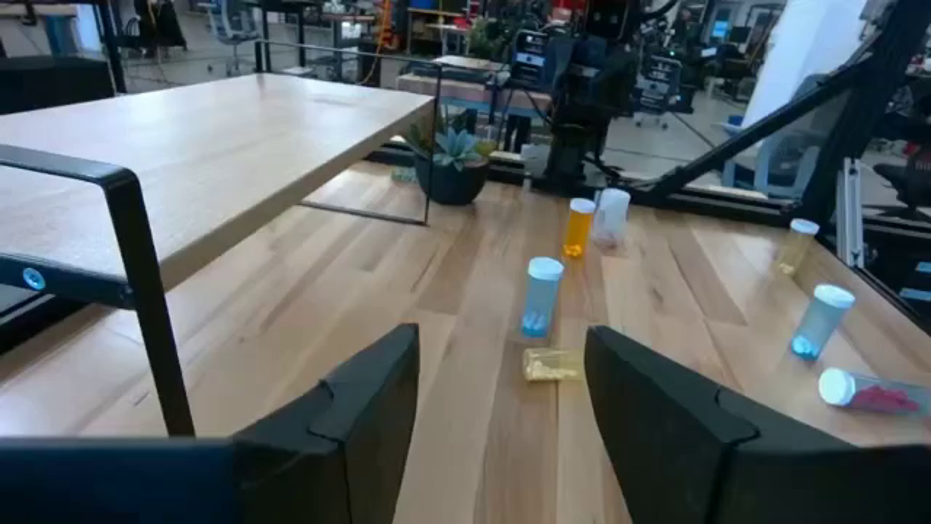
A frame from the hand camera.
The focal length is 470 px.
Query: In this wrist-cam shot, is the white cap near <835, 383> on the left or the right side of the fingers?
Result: right
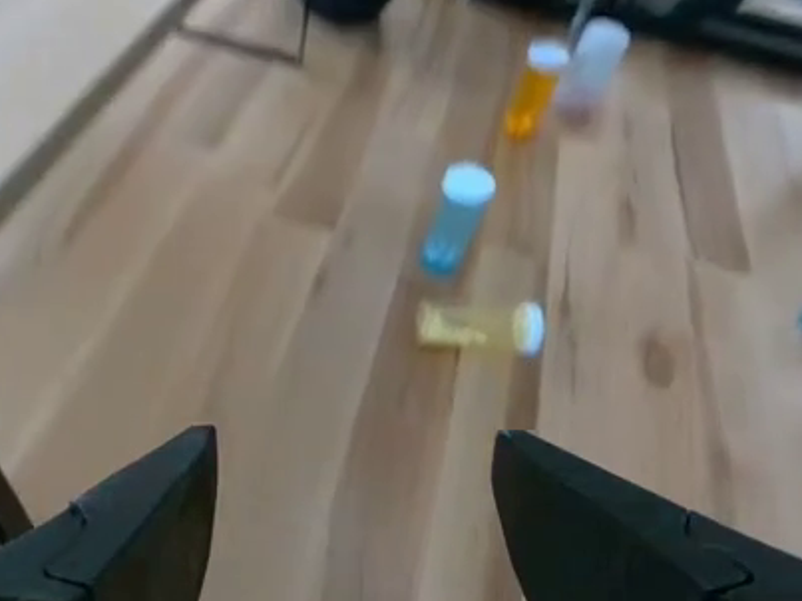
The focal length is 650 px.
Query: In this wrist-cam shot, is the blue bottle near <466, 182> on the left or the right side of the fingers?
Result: right
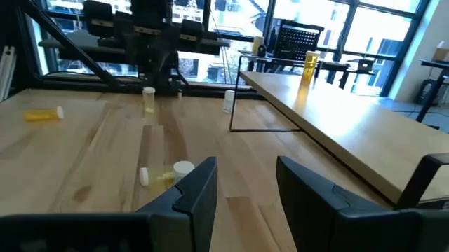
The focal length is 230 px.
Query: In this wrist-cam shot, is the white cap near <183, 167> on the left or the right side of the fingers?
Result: left
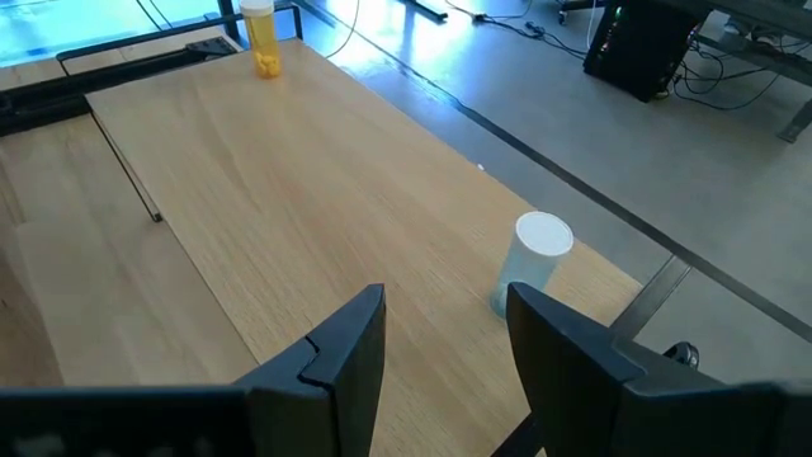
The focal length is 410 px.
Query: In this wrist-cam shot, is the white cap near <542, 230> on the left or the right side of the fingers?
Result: right
